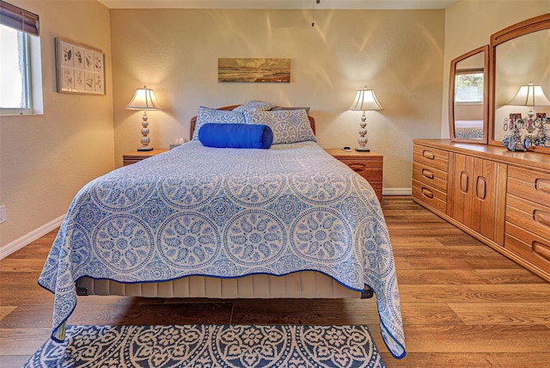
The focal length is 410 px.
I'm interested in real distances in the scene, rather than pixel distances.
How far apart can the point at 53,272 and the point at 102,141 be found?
3.00 meters

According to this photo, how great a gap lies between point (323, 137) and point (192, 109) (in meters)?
1.54

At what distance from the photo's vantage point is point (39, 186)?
329cm

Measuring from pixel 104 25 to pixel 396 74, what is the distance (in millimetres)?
3261

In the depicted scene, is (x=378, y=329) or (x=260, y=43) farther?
(x=260, y=43)

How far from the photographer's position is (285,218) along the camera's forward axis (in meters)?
1.75

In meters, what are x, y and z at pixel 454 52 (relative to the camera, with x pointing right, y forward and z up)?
(1.93, 4.44, 1.42)

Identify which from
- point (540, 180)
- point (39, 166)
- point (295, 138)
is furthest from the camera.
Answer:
point (295, 138)

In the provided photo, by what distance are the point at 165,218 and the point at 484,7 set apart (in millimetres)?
3645

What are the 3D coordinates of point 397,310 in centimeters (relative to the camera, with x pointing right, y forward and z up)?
(49, 166, -51)

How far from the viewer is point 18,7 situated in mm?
2936

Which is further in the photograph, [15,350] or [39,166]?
[39,166]

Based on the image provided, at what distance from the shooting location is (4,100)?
9.72 ft

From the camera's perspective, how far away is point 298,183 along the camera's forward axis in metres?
1.82

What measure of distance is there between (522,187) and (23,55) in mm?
3690

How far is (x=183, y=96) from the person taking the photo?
15.4ft

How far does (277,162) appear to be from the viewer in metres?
2.32

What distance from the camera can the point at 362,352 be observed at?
1718 millimetres

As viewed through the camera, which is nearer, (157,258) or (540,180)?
(157,258)

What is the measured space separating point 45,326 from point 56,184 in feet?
6.35

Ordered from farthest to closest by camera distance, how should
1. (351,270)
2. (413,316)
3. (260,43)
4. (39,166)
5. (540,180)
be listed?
(260,43)
(39,166)
(540,180)
(413,316)
(351,270)

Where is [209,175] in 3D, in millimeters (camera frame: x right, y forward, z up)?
(-300, 1881, 37)

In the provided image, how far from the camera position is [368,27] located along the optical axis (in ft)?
15.1
